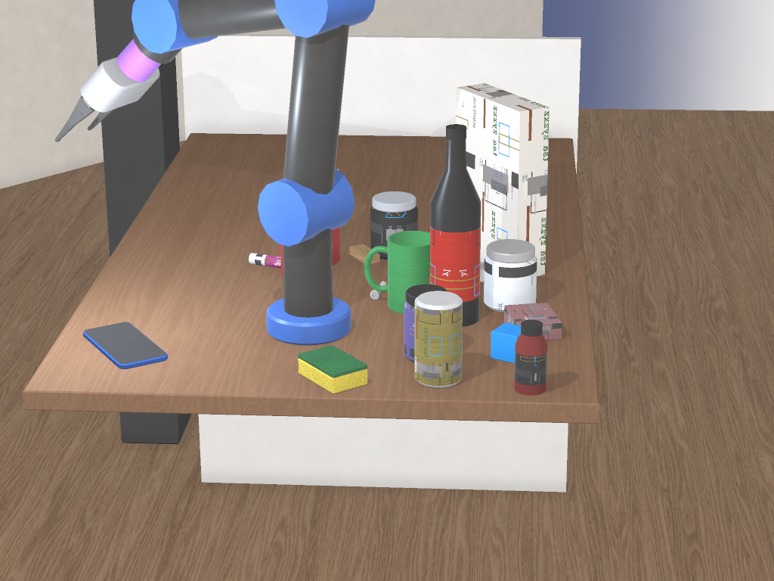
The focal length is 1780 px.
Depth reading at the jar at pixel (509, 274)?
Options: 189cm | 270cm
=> 270cm
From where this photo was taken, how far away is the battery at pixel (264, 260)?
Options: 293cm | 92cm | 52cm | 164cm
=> 293cm
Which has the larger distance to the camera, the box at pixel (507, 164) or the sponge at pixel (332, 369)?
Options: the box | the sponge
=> the box
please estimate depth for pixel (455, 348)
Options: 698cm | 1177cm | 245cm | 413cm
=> 245cm
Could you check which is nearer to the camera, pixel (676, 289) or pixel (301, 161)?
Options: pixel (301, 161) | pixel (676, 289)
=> pixel (301, 161)
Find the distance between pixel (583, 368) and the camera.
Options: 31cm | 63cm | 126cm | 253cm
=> 253cm
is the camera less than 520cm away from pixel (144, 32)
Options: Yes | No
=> Yes
